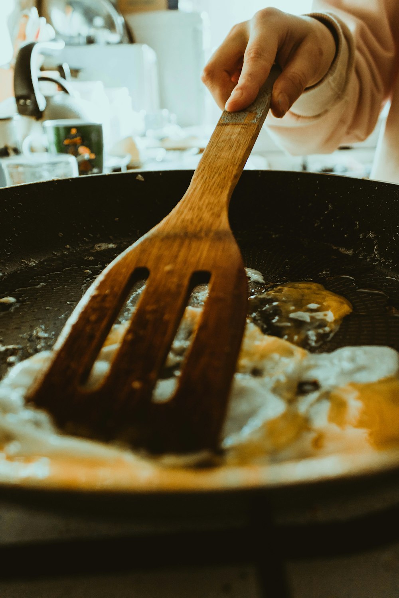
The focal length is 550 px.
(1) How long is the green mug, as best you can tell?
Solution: 0.107 m.
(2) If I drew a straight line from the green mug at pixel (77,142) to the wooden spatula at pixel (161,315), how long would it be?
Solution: 0.551 m.
